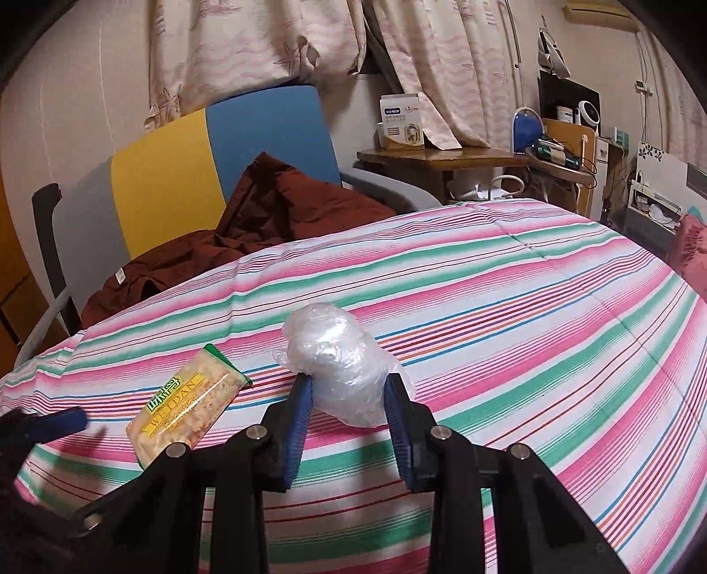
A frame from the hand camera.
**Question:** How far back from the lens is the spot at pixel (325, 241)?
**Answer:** 12.9 inches.

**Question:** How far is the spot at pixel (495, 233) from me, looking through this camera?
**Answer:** 11.5 inches.

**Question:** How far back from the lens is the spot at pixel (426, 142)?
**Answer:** 34.4 inches.

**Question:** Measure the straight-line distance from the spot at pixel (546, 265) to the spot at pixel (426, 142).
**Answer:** 34.8 inches.

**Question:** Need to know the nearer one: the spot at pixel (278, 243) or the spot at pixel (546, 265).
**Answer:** The spot at pixel (546, 265).

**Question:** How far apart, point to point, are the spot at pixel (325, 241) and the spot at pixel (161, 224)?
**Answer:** 26.5 inches.

